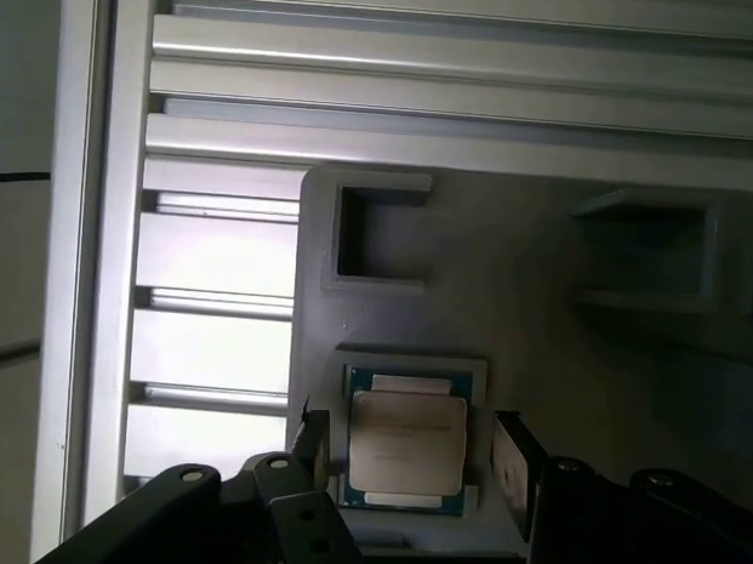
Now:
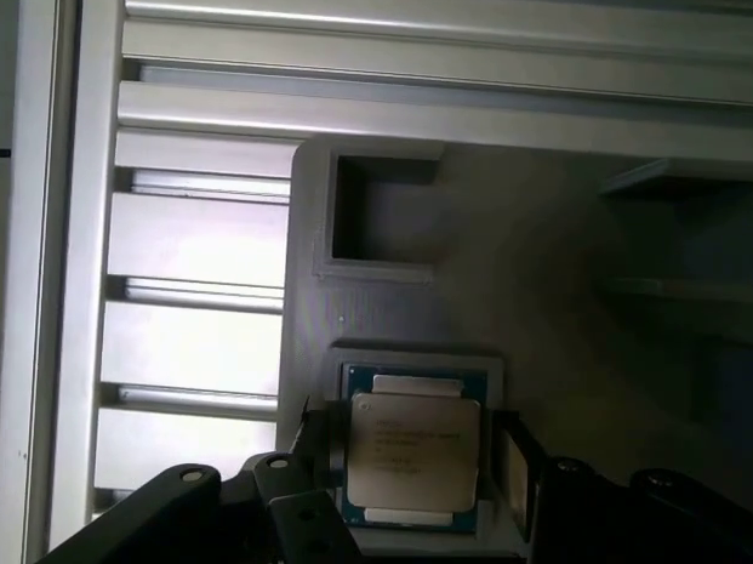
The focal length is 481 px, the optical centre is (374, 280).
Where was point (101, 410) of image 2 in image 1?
[130, 406]
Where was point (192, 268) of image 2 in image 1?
[211, 280]
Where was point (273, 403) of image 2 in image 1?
[284, 400]
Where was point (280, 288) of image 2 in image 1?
[290, 298]
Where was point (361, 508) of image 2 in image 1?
[362, 492]
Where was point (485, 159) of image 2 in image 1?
[472, 184]
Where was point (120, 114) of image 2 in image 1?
[147, 143]
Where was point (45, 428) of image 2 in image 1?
[79, 422]
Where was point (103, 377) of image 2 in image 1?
[132, 377]
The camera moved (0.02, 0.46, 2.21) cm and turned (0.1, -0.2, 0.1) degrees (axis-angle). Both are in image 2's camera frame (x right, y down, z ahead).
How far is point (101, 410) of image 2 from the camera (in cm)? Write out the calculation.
In image 1: (130, 406)
Lens distortion: small
Corrected for the turn = (130, 406) rotated by (-0.1, 0.2, -0.1) degrees = (132, 407)
Disparity in x = 132 - 101 = 31 px
Pixels from centre = 132 - 374 = -242 px
Depth = (focal length · move right - pixels from centre · move ahead) / disparity = (481 · 0.02 - (-242) · 2.21) / 31 = (9.62 - (-534.82)) / 31 = 544.44 / 31 = 17.6 cm
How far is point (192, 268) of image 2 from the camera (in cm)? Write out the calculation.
In image 1: (211, 280)
Lens distortion: small
Corrected for the turn = (211, 280) rotated by (-0.1, 0.2, -0.1) degrees = (213, 281)
Disparity in x = 213 - 192 = 21 px
Pixels from centre = 213 - 374 = -161 px
Depth = (focal length · move right - pixels from centre · move ahead) / disparity = (481 · 0.02 - (-161) · 2.21) / 21 = (9.62 - (-355.81)) / 21 = 365.43 / 21 = 17.4 cm
